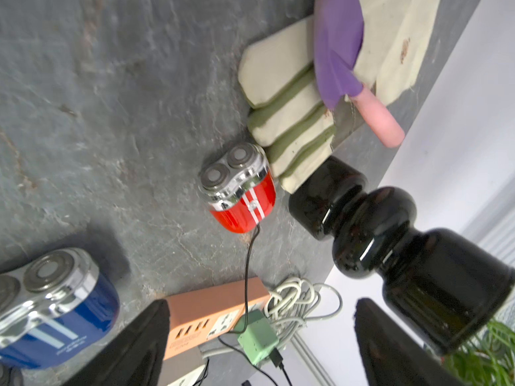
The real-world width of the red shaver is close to 5 centimeters.
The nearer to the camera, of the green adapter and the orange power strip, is the orange power strip.
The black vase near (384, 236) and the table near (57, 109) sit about 24 centimeters from each other.
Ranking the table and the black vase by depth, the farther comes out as the black vase.
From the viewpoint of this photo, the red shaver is 15 centimeters away.
